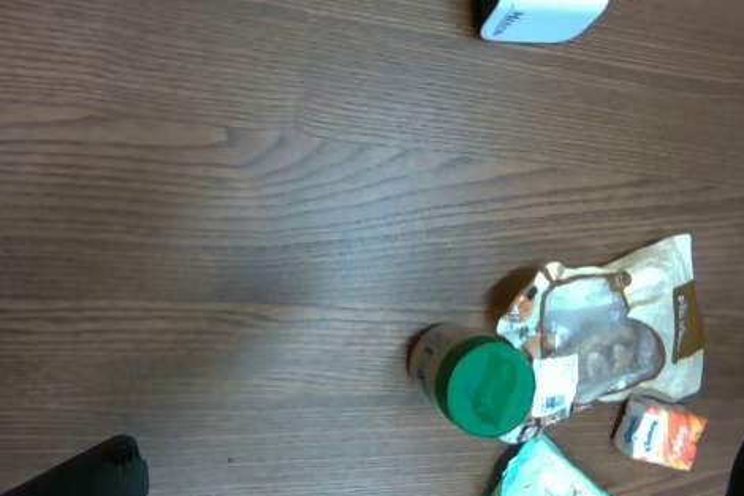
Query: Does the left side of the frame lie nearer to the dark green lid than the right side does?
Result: No.
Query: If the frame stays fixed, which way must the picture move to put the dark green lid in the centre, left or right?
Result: Left.
